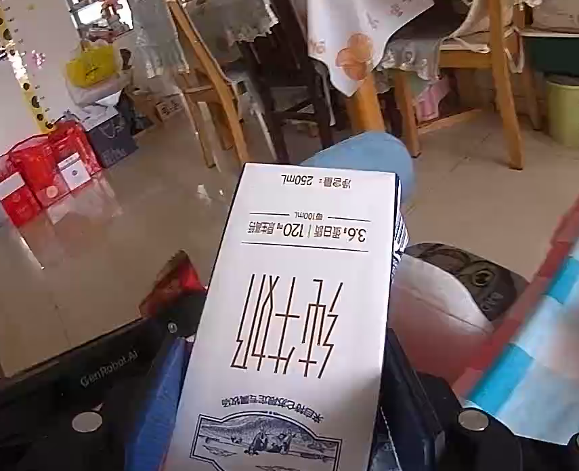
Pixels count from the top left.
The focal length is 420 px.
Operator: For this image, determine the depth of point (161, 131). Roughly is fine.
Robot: 3.1 m
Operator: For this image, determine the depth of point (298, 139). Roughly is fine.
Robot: 1.9 m
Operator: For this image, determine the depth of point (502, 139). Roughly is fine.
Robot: 1.4 m
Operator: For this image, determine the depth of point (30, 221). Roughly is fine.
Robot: 2.4 m
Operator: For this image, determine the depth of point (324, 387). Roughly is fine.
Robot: 0.1 m
